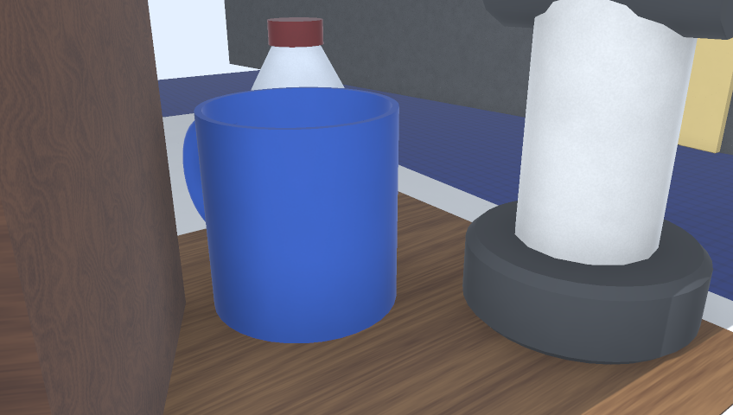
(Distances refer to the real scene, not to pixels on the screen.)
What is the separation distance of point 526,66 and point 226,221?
3.298m

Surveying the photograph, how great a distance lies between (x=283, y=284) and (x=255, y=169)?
0.162ft

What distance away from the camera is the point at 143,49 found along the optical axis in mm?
226

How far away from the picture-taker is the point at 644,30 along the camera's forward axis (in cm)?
21.5

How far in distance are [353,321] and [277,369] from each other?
39mm

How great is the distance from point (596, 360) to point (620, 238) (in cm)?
4.9

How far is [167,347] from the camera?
23.4cm

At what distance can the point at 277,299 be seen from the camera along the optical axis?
0.251 meters

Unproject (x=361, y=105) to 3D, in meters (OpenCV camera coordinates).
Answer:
(-0.002, -0.049, 0.296)

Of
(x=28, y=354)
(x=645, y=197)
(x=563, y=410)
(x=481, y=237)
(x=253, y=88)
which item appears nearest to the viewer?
(x=28, y=354)

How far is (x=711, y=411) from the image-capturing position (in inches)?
8.56

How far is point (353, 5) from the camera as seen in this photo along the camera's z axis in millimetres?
4129

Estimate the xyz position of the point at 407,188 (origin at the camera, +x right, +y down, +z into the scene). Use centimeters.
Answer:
(3.0, -1.3, 44.2)

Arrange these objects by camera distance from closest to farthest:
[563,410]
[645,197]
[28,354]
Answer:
1. [28,354]
2. [563,410]
3. [645,197]

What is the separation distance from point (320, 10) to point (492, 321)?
172.42 inches

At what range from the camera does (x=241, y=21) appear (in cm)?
508.9

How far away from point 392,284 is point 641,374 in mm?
109

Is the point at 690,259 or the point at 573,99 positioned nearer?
the point at 573,99

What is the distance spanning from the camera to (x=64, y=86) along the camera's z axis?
0.434ft

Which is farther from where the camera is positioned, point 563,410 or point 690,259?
point 690,259

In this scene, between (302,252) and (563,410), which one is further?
(302,252)

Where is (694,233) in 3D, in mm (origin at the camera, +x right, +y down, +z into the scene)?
(1022, 82, 1907)

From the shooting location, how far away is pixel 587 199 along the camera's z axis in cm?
24.0
